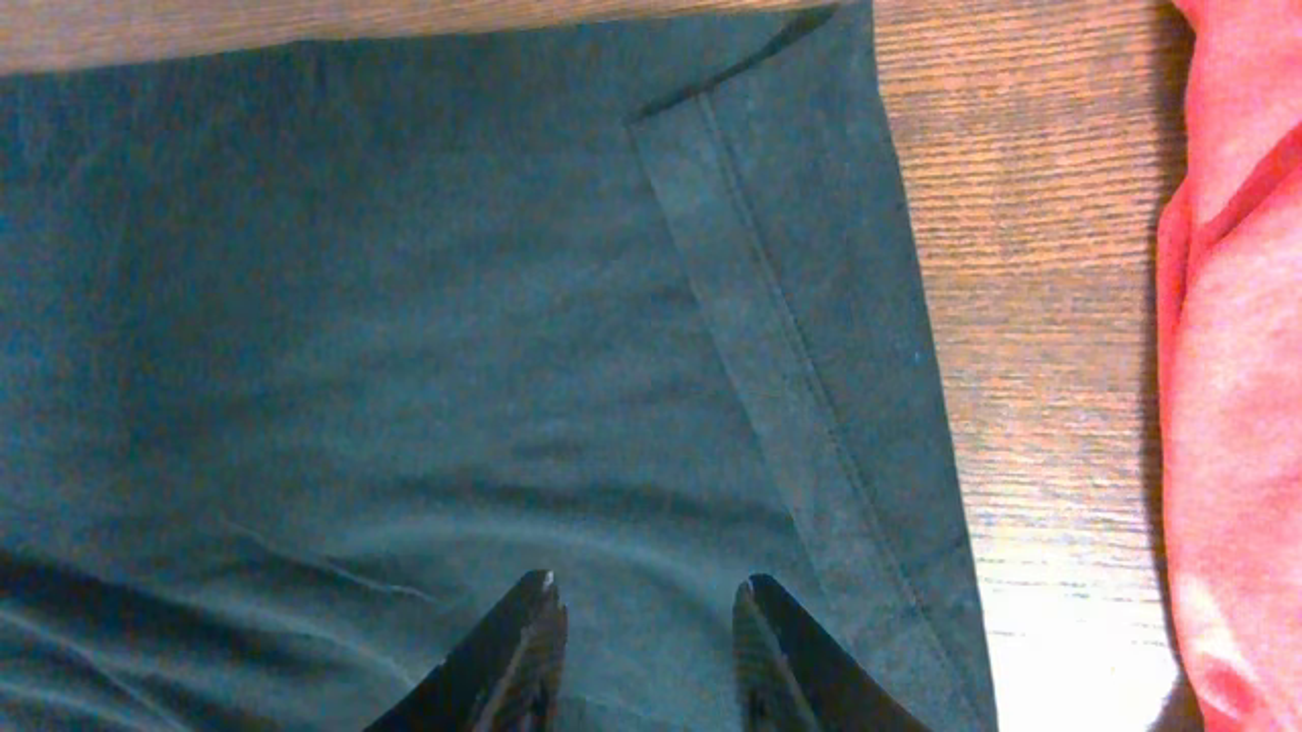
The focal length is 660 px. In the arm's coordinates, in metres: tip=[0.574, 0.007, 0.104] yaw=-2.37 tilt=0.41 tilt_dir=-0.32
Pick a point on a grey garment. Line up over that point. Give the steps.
Grey garment: at (462, 312)
Where the gripper would land: (716, 456)
Gap right in the image: about -0.082 m
Gap up in the image: about 0.043 m
Image right, in the arm's axes = (cos(yaw), sin(yaw)) = (cos(-2.37), sin(-2.37)) = (-0.717, -0.697)
Image up, in the arm's axes = (-sin(yaw), cos(yaw)) = (0.697, -0.717)
Move = gap right * image right + gap up * image up = -0.082 * (-0.717, -0.697) + 0.043 * (0.697, -0.717) = (0.089, 0.026) m
New position = tip + move = (0.574, 0.007) + (0.089, 0.026) = (0.663, 0.033) m
Distance to move = sqrt(0.089^2 + 0.026^2) = 0.093 m
Already lined up (within 0.02 m)? 0.093 >= 0.02, so no
